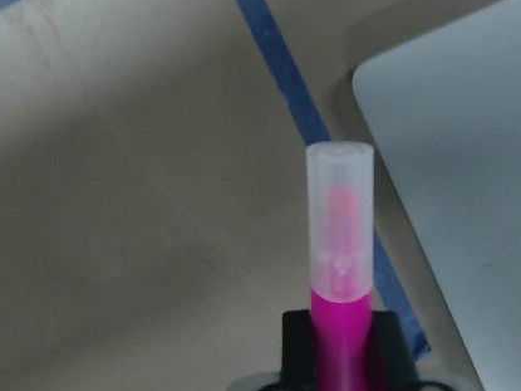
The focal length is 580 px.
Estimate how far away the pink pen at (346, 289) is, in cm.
14.7
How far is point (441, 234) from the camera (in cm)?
22.6
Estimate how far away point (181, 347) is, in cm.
24.4
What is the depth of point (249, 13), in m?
0.221
